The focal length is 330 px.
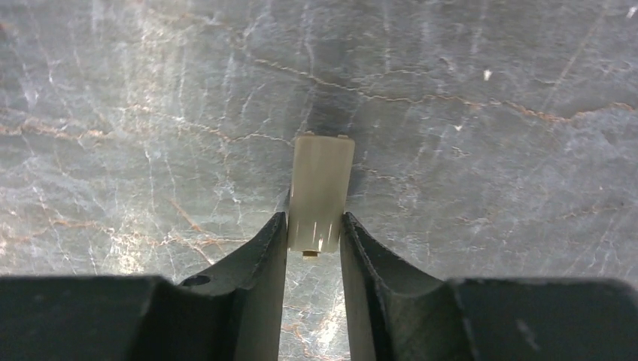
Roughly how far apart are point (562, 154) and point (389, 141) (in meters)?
0.087

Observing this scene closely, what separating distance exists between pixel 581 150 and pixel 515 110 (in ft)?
0.148

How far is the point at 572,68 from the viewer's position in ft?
0.443

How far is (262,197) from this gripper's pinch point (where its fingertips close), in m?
0.026

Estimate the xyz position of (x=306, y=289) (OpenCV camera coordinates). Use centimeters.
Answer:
(-0.6, 6.1, 18.4)

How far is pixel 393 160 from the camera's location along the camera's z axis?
149 millimetres

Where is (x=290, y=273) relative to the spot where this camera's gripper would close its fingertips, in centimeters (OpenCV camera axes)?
(-1.3, 3.3, 2.8)

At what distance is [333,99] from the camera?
13.3cm

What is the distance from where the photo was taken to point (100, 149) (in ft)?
0.443

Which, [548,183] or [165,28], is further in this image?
[548,183]

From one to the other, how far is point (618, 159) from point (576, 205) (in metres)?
0.029

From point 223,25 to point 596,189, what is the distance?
0.196 meters

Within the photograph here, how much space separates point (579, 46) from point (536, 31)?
0.069 feet

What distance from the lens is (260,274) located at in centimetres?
8.2

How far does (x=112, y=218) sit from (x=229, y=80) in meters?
0.088

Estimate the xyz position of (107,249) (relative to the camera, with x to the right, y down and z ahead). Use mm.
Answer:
(-104, 34, 160)

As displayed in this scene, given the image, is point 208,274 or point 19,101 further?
point 19,101

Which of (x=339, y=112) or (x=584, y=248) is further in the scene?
(x=584, y=248)

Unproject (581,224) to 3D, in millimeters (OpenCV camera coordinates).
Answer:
(147, 24, 178)

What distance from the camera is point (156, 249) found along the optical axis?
0.163 metres

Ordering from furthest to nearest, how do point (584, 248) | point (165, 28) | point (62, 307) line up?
1. point (584, 248)
2. point (165, 28)
3. point (62, 307)

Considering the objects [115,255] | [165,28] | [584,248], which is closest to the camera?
[165,28]

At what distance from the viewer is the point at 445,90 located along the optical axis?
0.135 m

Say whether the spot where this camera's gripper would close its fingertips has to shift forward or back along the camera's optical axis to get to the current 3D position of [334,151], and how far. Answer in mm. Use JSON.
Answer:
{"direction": "back", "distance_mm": 19}

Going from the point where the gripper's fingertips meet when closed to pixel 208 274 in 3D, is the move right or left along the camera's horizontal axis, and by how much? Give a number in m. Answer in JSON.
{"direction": "left", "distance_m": 0.025}

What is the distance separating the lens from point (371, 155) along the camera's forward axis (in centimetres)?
14.7

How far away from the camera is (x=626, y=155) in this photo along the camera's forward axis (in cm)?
15.8
